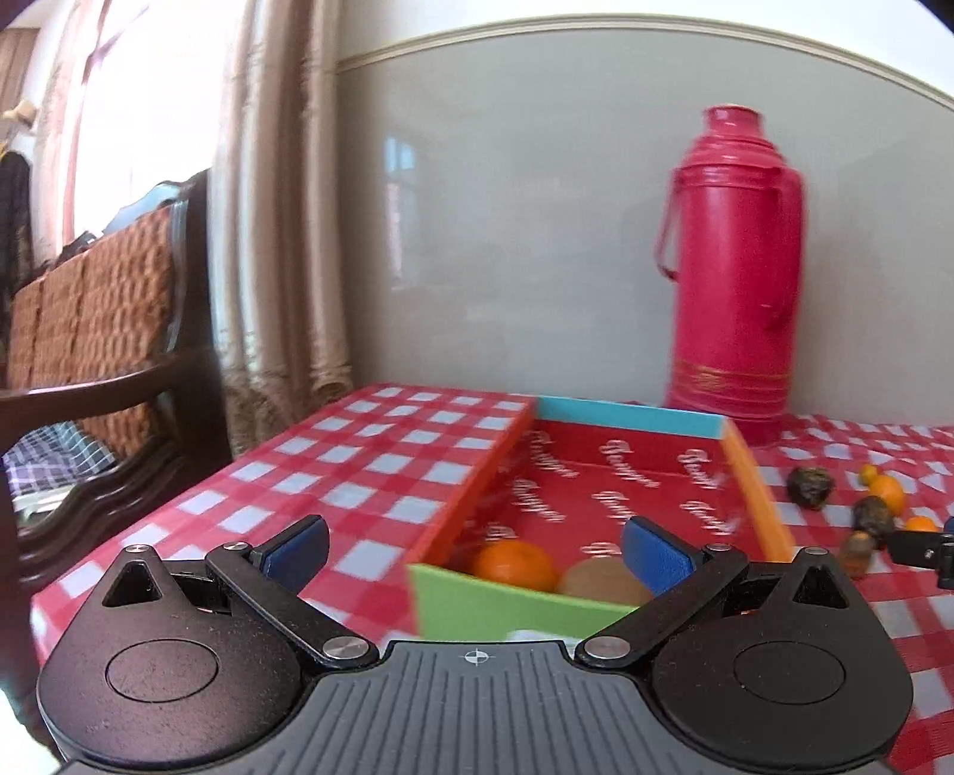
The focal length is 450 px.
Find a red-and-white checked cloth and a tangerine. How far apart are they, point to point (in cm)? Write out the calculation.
Red-and-white checked cloth: pixel (375, 464), depth ≈ 38.6 cm
Tangerine: pixel (518, 563), depth ≈ 19.8 cm
Offset in the image plane ≈ 11.1 cm
Depth offset = 38.6 - 19.8 = 18.8 cm
Straight-line distance = sqrt(offset in the image plane^2 + depth offset^2) = sqrt(11.1^2 + 18.8^2) = 21.8 cm
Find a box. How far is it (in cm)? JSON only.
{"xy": [578, 467], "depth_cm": 37.3}
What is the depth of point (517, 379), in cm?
62.4
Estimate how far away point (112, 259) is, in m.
0.67
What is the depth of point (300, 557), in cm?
11.4
